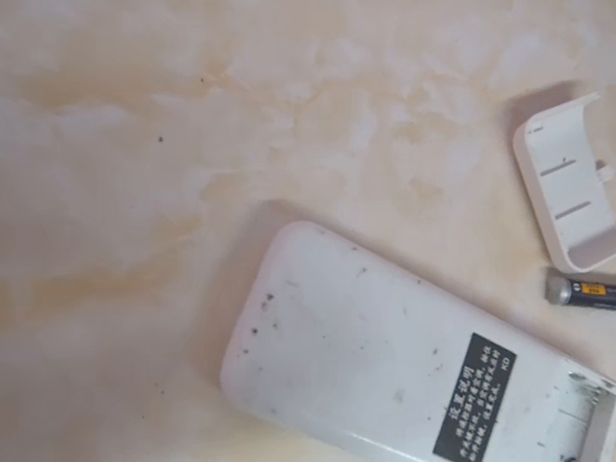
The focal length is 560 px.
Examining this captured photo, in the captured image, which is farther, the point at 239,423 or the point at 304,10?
the point at 304,10

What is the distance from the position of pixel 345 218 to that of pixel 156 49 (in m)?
0.070

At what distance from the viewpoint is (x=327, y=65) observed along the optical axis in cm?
19.2

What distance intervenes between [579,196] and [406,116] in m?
0.072

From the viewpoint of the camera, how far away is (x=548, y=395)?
168 mm

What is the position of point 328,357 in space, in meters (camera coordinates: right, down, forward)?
(0.006, 0.034, 0.157)

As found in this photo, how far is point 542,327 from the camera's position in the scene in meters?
0.192

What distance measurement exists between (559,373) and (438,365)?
4.4 cm

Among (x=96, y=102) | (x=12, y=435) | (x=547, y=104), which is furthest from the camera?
(x=547, y=104)

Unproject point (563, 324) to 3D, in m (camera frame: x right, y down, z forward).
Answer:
(0.095, 0.032, 0.194)

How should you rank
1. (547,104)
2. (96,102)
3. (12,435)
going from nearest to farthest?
(12,435)
(96,102)
(547,104)

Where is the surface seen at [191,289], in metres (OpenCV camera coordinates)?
(-0.032, 0.017, 0.171)

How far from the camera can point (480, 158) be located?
0.651ft

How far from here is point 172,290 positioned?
17.0 cm

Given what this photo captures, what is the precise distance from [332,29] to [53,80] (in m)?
0.083

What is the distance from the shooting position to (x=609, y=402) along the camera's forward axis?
17.8 centimetres

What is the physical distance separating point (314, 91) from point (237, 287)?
0.208 ft

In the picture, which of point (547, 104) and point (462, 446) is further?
point (547, 104)

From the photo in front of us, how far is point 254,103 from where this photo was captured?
18.5cm

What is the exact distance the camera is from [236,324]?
16.2 centimetres

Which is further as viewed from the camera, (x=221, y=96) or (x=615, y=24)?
(x=615, y=24)

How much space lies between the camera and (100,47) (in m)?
0.178

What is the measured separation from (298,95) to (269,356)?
0.079 meters
